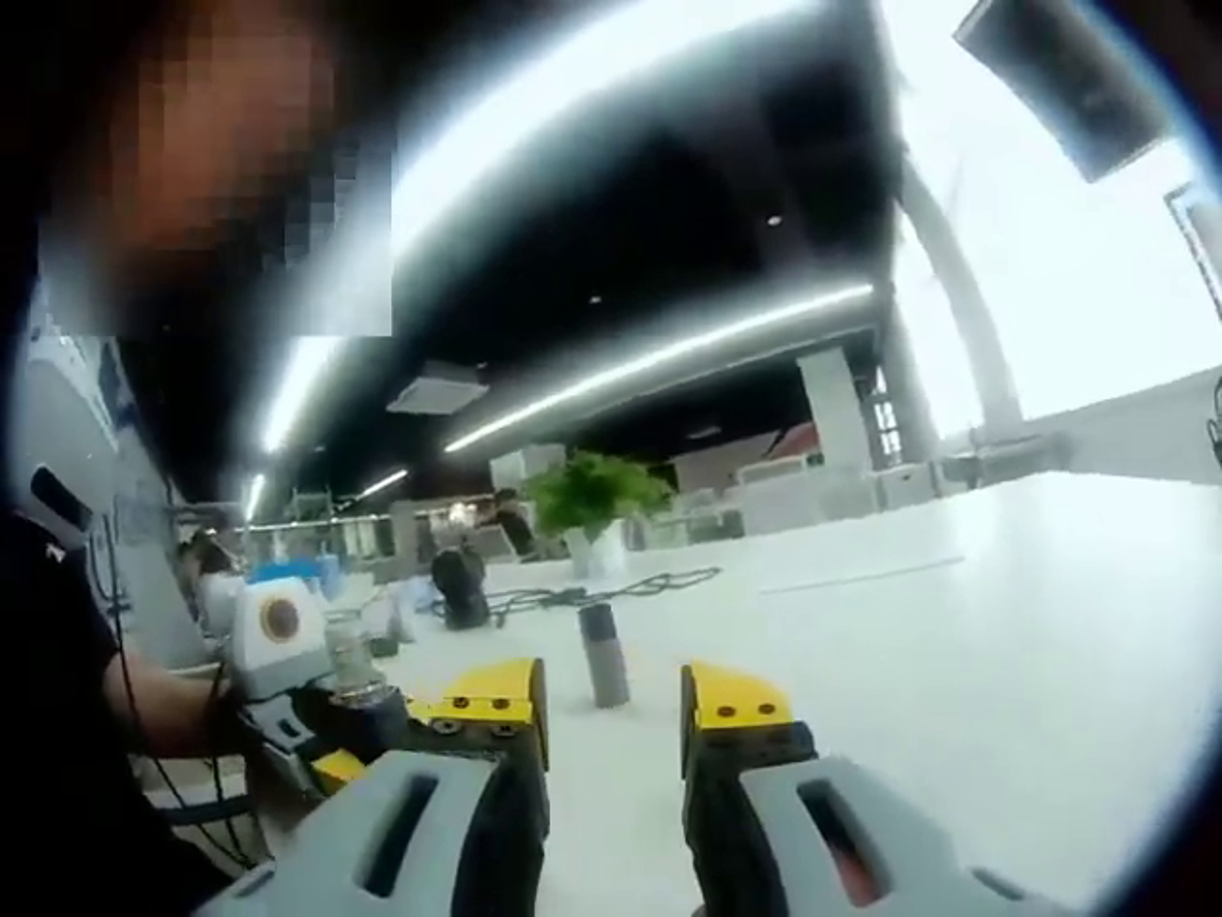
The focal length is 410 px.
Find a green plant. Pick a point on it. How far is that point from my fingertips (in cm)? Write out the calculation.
Where the fingertips would meet: at (663, 636), depth ≈ 12.8 cm
Green plant: at (587, 491), depth ≈ 92.6 cm
Forward = object depth - fingertip depth = 92.6 - 12.8 = 79.8 cm
Right of the fingertips ≈ -10.9 cm
Down from the fingertips ≈ -0.8 cm
Total distance = √(forward² + right² + down²) = √(79.8² + (-10.9)² + (-0.8)²) = 80.5 cm
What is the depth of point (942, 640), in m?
0.21
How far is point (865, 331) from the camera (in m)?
4.42
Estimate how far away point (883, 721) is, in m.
0.16
